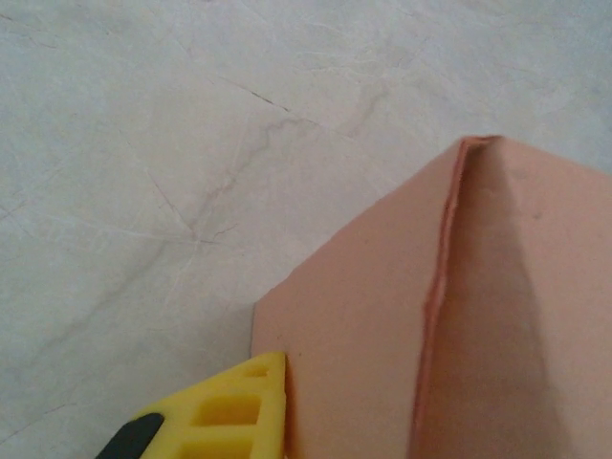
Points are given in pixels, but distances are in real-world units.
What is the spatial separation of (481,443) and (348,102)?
157mm

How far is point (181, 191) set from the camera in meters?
0.132

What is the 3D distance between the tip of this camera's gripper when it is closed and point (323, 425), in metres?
0.030

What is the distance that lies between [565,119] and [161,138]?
0.862 feet

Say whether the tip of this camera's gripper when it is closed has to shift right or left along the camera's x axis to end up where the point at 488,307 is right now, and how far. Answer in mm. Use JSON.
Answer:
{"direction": "right", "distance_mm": 26}

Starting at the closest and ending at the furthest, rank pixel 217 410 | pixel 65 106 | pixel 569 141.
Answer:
pixel 217 410 → pixel 65 106 → pixel 569 141

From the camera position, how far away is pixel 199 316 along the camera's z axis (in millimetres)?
121

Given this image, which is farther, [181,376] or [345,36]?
[345,36]

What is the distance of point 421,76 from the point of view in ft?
0.676

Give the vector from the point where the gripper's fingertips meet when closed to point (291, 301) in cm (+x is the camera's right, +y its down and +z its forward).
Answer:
(-0.3, -1.6, 0.9)

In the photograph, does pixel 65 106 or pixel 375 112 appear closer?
pixel 65 106

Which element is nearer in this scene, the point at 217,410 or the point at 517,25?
the point at 217,410

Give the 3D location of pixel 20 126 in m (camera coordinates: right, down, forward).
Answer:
(-0.089, -0.033, 0.118)

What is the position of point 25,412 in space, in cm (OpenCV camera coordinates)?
(-7.1, 4.7, 9.6)

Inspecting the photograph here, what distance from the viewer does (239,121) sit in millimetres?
150

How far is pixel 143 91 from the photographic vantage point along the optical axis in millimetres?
138

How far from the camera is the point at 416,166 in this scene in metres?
0.181

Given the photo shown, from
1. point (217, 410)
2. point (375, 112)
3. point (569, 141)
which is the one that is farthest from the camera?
point (569, 141)

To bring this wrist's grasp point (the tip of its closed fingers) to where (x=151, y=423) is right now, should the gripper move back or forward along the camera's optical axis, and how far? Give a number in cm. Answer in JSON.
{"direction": "back", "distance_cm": 3.2}

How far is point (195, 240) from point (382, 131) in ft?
0.344

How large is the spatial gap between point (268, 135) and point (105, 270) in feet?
0.261

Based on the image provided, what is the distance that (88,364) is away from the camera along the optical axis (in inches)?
4.13

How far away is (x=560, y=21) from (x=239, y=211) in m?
0.327

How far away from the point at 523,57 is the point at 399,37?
0.363 ft

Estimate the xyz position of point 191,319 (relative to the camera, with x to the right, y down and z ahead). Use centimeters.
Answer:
(-3.5, 2.8, 11.9)

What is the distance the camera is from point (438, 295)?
0.054 meters

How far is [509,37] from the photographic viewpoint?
10.18 inches
